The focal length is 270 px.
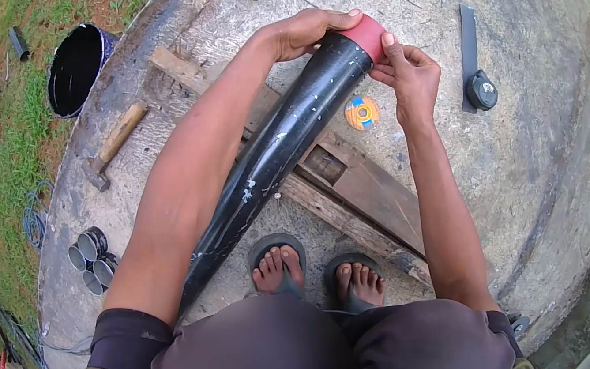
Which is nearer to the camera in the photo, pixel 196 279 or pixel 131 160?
pixel 196 279

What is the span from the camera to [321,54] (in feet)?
1.034

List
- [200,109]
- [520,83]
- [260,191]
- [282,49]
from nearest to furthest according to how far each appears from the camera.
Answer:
[200,109] < [282,49] < [260,191] < [520,83]

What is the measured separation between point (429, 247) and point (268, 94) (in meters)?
0.311

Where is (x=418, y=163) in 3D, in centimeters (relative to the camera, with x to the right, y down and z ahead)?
(15.4, -2.7, 31.5)

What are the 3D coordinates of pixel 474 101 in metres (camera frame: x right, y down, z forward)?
(0.319, -0.152, 0.394)

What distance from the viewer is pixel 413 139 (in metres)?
0.312

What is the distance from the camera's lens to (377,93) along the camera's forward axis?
0.428 metres

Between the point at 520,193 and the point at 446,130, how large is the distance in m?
0.239

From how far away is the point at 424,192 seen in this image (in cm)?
31.8

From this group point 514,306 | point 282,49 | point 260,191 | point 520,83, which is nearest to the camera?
point 282,49

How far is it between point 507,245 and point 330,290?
0.414 meters

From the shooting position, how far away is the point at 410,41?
0.402 m

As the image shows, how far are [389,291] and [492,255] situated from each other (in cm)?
25.2

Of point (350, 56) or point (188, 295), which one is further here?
point (188, 295)

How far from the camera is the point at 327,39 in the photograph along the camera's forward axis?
31.2 centimetres

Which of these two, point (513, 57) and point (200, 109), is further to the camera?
point (513, 57)

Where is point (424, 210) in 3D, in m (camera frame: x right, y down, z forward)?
(0.167, 0.033, 0.323)

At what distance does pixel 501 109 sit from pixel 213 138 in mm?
519

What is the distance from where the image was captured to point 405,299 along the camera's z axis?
1.657ft

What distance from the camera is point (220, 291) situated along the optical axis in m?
0.519

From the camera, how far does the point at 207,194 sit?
0.259 meters

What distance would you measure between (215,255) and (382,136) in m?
0.333
